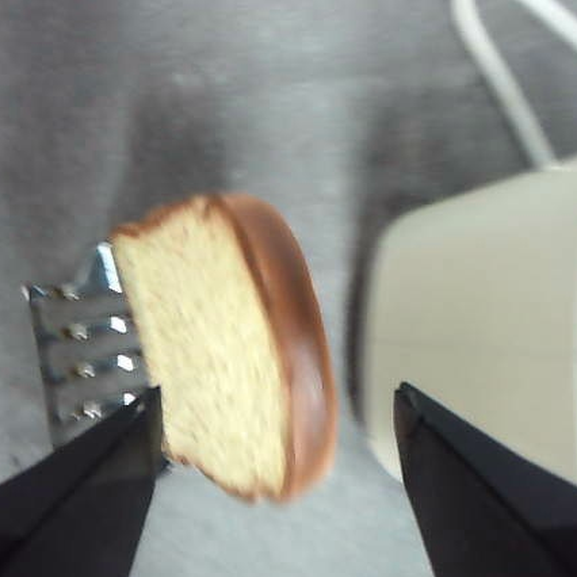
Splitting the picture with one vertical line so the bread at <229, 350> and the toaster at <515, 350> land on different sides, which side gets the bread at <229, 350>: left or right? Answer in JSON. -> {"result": "left"}
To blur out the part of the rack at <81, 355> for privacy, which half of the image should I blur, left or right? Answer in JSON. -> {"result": "left"}
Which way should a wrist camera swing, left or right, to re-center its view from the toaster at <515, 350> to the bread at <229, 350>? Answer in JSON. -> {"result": "left"}
